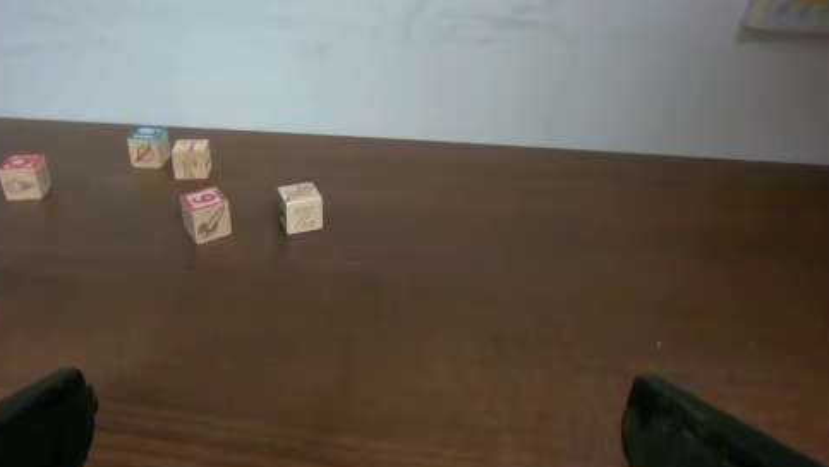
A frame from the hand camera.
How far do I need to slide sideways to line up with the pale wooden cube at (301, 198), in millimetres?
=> left by 46 millimetres
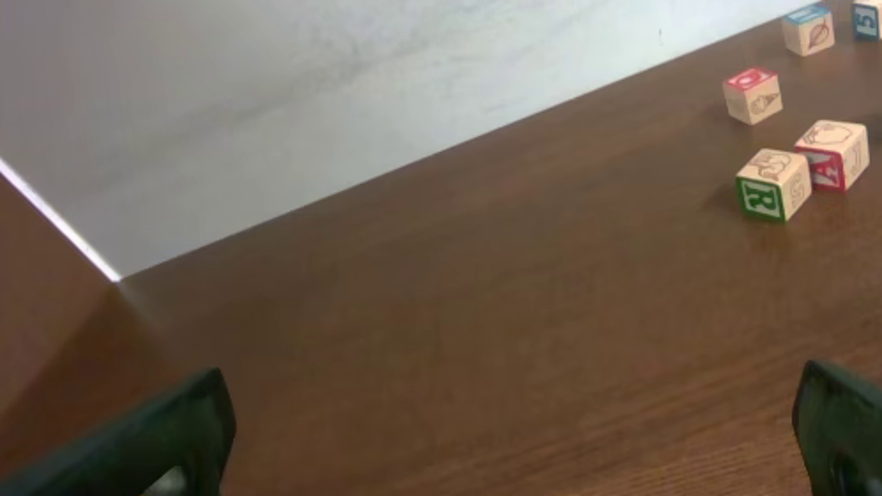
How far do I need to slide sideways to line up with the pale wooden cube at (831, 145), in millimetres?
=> right by 187 millimetres
